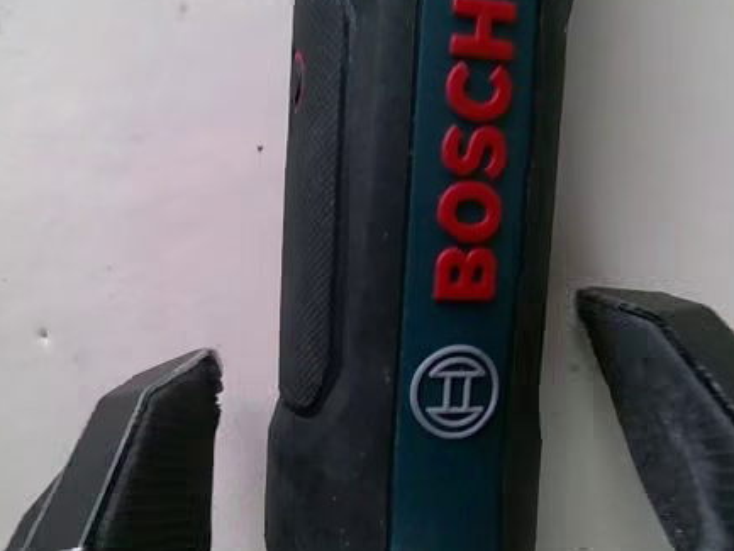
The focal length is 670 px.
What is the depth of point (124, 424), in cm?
7.7
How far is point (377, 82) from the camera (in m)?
0.080
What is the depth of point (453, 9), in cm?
7.9
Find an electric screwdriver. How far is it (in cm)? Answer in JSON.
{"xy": [429, 19], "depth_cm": 7.9}
